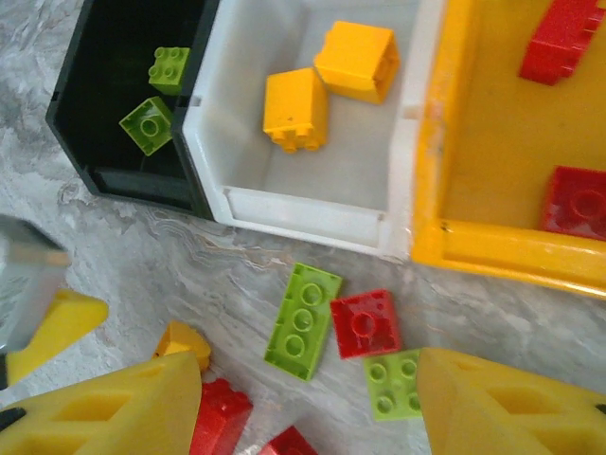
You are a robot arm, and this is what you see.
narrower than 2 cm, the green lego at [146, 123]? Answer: No
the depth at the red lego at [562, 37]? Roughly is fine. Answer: 17 cm
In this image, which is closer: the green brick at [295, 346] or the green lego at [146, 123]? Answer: The green brick
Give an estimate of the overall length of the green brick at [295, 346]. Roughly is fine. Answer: 6 cm
